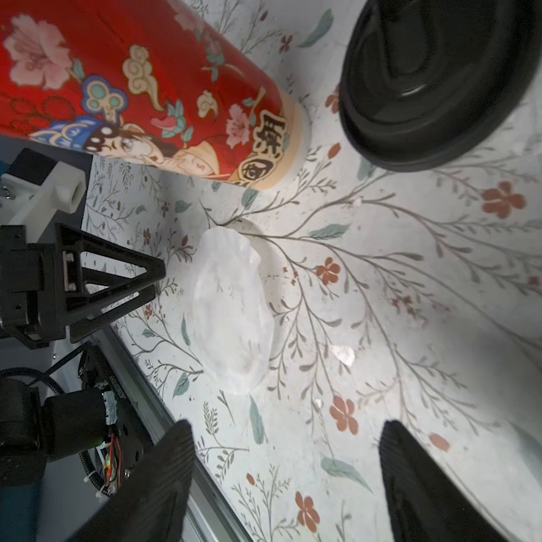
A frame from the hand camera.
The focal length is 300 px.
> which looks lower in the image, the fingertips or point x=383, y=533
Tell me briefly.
In the image, point x=383, y=533 appears lower than the fingertips.
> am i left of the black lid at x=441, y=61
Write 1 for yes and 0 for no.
1
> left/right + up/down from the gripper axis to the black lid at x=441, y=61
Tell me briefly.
Go 6.1 centimeters to the right and 10.3 centimeters up.
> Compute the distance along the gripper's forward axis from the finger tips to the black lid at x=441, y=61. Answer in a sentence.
Along the tool axis, the black lid at x=441, y=61 sits beyond the tool tip by 8.6 centimeters.
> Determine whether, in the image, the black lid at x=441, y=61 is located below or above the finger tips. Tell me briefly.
The black lid at x=441, y=61 appears above the finger tips in the image.
